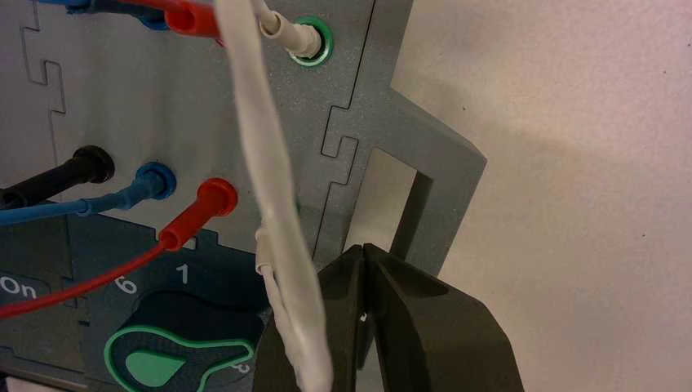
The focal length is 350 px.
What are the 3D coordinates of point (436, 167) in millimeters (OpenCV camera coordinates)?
(32, -10, 115)

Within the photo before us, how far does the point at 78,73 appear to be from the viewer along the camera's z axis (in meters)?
0.11

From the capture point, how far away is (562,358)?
9.36 inches

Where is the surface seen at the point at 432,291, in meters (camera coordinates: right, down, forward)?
(0.024, 0.024, 0.091)

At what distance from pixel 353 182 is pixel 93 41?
93 millimetres

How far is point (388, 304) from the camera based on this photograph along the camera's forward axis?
98mm

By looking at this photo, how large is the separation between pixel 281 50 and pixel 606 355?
0.920 feet

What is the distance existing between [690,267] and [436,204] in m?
0.19

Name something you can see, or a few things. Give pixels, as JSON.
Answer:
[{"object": "white wire", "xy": [269, 163]}]

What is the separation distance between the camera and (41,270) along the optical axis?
14.8cm

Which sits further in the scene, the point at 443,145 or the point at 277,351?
the point at 443,145

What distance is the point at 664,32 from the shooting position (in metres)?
0.16

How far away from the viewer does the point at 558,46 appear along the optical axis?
167 millimetres

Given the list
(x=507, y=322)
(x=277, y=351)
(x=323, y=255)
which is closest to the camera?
(x=277, y=351)

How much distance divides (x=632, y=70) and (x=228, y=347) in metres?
0.22

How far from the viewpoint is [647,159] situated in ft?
0.60

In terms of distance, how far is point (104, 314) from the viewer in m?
0.15

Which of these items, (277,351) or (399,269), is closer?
(277,351)
